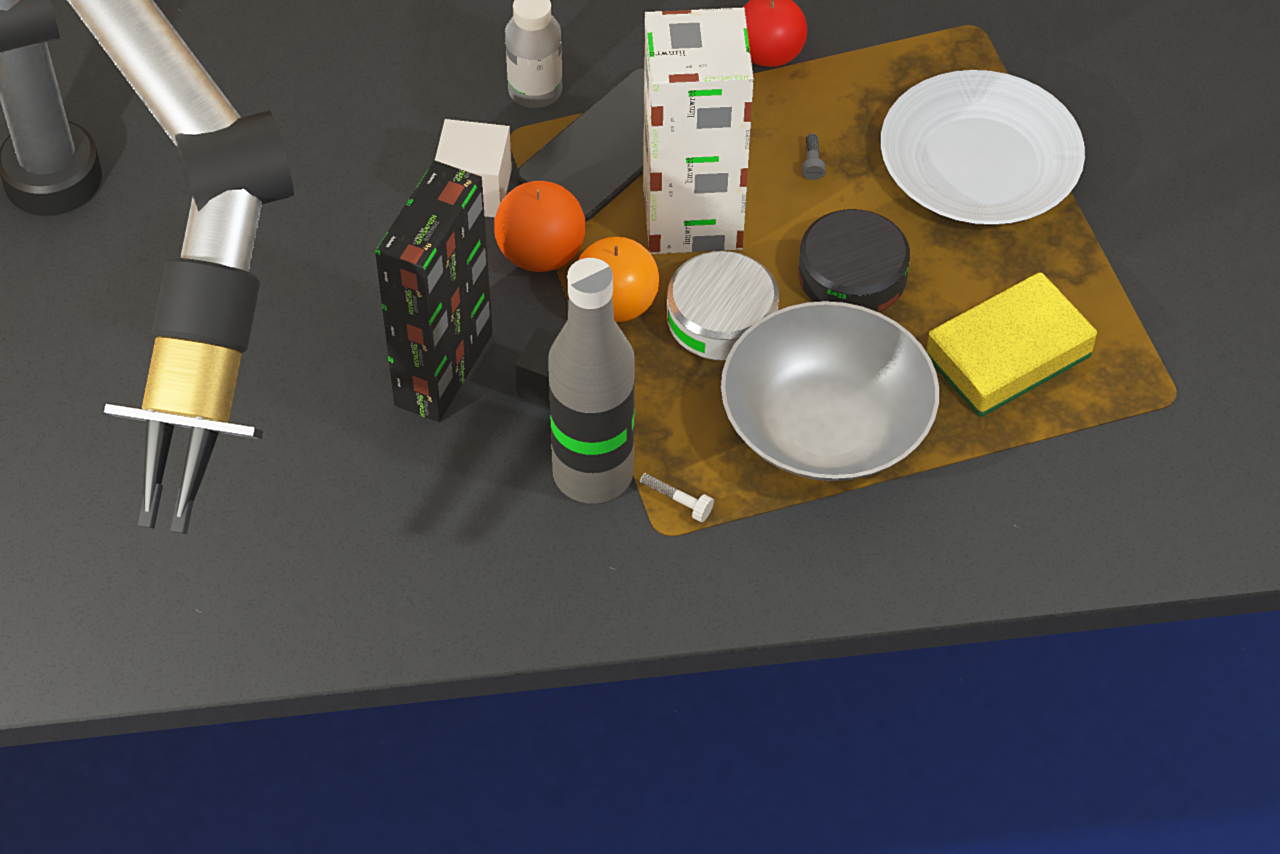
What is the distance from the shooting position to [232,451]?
1893 millimetres

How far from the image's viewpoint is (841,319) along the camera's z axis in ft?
6.311

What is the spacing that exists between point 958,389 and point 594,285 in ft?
1.188

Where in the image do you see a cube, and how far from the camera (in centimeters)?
[479, 156], 199.2 centimeters

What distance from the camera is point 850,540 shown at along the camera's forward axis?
185.2cm

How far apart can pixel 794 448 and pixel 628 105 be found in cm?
35.9

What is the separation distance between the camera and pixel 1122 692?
8.328 ft

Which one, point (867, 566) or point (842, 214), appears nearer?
point (867, 566)

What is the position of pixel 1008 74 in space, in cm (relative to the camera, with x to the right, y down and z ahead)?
(30.1, -28.8, 208.3)

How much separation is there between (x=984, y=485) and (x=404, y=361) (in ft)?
1.432

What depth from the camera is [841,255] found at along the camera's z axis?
1957 mm

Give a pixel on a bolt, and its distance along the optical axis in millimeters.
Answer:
(698, 505), 1845 millimeters

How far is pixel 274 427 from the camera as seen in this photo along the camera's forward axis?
6.253 feet

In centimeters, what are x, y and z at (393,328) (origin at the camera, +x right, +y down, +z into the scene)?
(-17.7, -7.1, 183.3)

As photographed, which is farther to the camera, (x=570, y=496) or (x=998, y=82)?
(x=998, y=82)

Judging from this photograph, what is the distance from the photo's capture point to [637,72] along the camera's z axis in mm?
2101

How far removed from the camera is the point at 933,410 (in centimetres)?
186.3

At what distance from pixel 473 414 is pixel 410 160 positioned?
0.258 m

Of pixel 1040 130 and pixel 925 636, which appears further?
pixel 1040 130
